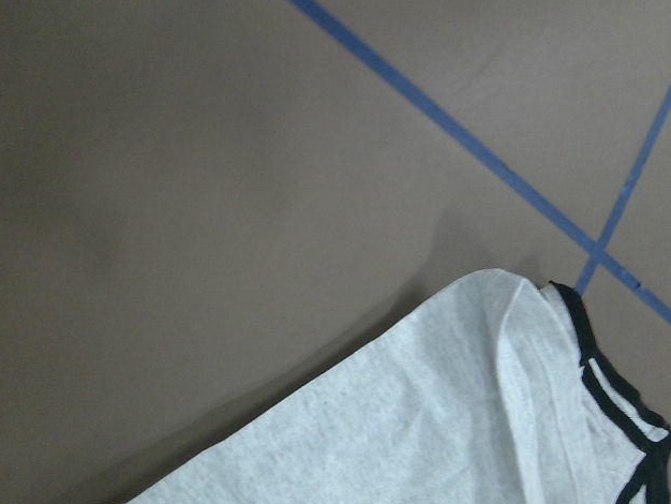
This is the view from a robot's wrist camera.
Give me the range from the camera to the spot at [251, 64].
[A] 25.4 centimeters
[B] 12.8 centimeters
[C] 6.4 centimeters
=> [A] 25.4 centimeters
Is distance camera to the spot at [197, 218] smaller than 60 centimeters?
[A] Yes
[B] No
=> [A] Yes
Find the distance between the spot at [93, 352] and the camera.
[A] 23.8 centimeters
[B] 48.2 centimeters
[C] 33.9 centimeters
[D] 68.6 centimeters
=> [A] 23.8 centimeters
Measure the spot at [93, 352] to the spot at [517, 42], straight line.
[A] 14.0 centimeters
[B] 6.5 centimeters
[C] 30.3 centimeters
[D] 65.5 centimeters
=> [C] 30.3 centimeters
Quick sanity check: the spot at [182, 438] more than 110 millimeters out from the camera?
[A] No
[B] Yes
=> [B] Yes
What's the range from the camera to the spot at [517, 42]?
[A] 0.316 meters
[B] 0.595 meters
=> [A] 0.316 meters
